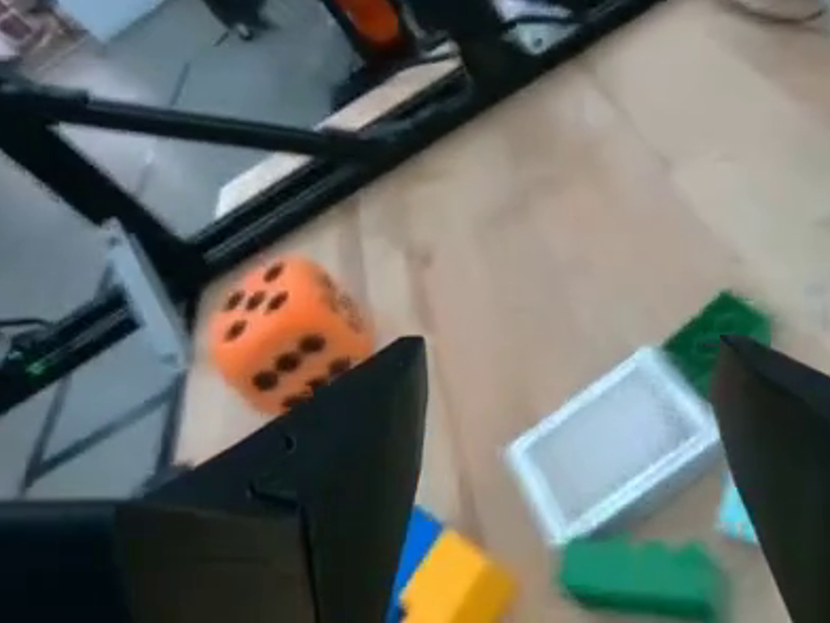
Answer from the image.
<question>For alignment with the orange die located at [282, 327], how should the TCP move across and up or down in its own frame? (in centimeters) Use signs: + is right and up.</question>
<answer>[-14.6, -14.0]</answer>
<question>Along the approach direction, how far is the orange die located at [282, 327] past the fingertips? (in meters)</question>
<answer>0.280</answer>
